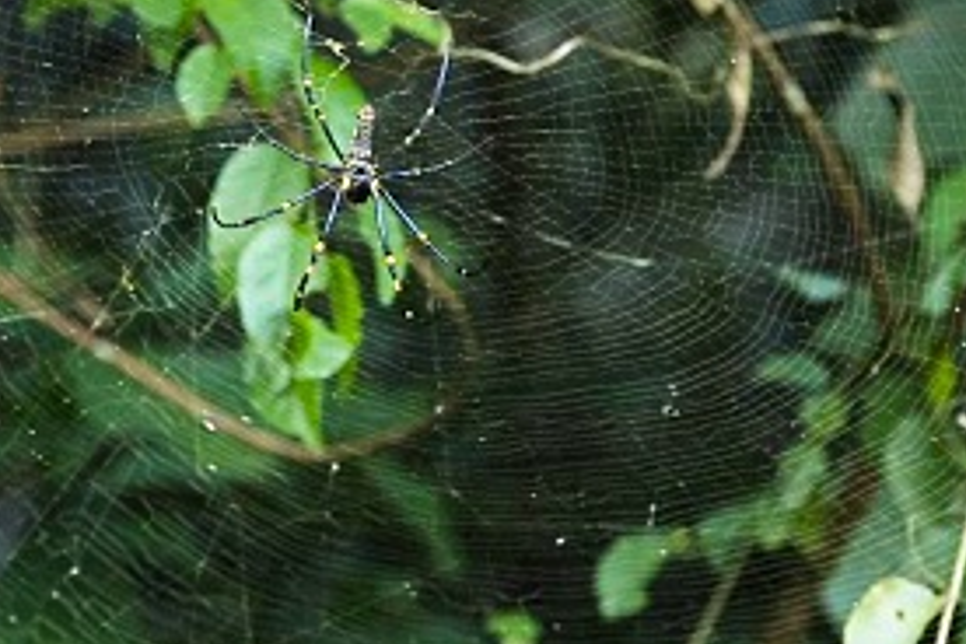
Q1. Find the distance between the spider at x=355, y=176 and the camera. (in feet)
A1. 5 ft

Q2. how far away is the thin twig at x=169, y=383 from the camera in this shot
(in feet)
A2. 5 ft

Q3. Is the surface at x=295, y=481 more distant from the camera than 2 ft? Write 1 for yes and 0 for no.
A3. 1

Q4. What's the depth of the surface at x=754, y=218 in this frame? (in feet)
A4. 5 ft

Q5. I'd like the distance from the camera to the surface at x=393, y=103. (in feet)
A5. 5 ft

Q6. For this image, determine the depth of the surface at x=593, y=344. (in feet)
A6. 5 ft

